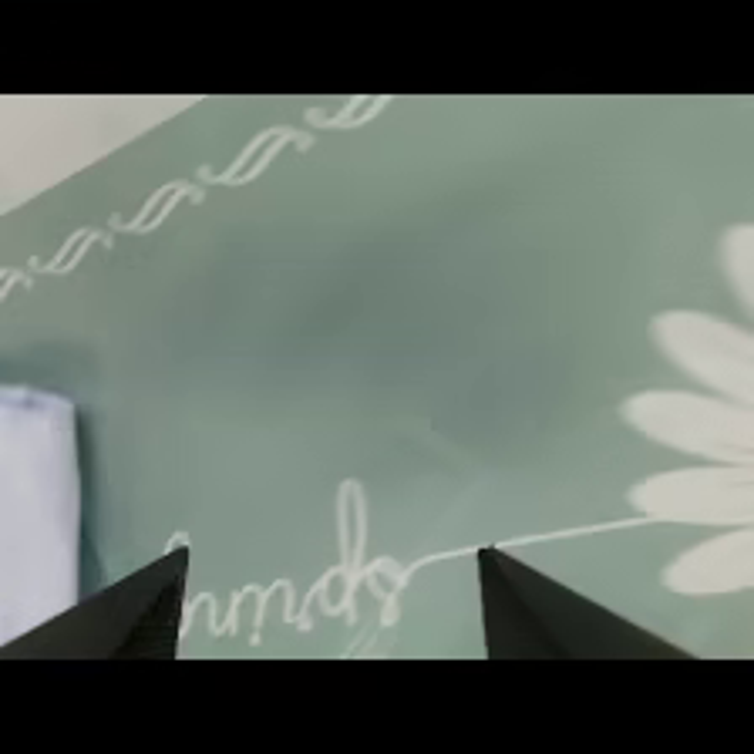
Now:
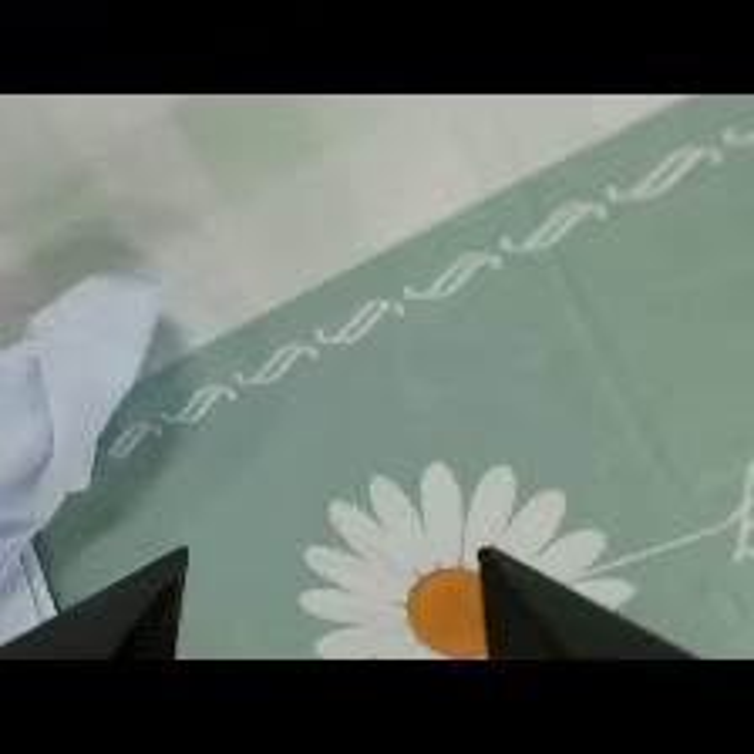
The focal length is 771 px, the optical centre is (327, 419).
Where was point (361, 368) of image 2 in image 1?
out of view
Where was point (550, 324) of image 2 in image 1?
out of view
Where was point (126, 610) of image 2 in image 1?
on the gripper
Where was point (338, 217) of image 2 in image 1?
out of view
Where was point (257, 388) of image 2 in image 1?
out of view
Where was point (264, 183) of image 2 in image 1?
out of view
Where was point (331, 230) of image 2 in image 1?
out of view
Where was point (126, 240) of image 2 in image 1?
out of view
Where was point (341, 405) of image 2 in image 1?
out of view
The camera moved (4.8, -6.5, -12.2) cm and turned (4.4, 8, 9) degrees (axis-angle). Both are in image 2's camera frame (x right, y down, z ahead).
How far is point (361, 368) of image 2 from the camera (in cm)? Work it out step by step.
Same point in image 1: out of view, so can't triangulate
Depth ≈ 28.5 cm
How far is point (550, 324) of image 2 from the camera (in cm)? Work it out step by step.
Same point in image 1: out of view, so can't triangulate
Depth ≈ 26.8 cm
